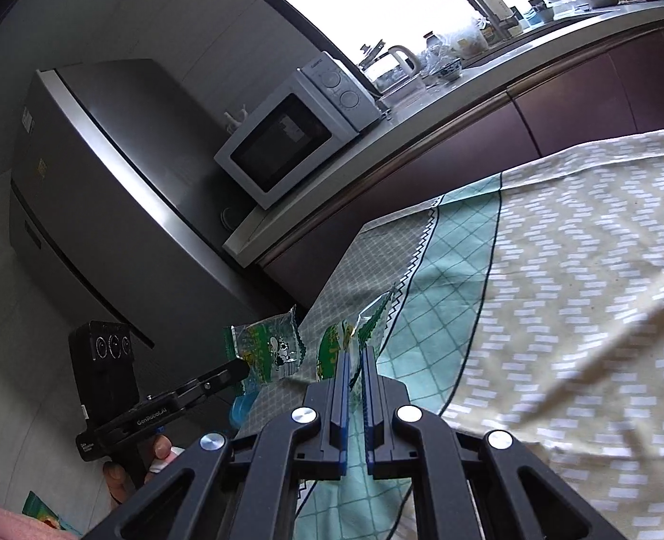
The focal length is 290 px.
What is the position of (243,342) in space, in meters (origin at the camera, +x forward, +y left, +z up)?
(0.227, 0.073, -0.058)

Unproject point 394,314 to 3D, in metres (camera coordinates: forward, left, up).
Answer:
(0.271, -0.059, -0.042)

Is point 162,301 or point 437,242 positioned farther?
point 162,301

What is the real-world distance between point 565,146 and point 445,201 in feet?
1.416

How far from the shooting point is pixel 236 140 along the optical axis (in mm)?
765

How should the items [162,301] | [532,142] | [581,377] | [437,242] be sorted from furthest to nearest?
1. [162,301]
2. [532,142]
3. [437,242]
4. [581,377]

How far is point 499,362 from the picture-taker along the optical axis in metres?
0.158

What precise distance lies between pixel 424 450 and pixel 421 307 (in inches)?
7.84

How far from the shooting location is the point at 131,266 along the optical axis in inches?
27.16

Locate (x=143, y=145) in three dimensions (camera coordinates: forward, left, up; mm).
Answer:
(664, 548, 363)

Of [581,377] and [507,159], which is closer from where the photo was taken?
[581,377]

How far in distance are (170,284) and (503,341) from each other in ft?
2.542

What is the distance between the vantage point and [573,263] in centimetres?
15.7

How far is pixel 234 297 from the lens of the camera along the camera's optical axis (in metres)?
0.704

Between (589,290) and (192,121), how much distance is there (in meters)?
1.194

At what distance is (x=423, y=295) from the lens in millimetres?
260

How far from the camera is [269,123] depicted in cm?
72.4

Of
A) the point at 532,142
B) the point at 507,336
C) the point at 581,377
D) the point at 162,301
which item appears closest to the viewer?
the point at 581,377

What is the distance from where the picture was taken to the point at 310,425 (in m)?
0.074

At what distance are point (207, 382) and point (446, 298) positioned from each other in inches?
8.25

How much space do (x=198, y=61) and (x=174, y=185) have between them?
0.684m

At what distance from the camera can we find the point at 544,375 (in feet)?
0.417

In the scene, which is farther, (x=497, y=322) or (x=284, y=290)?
(x=284, y=290)
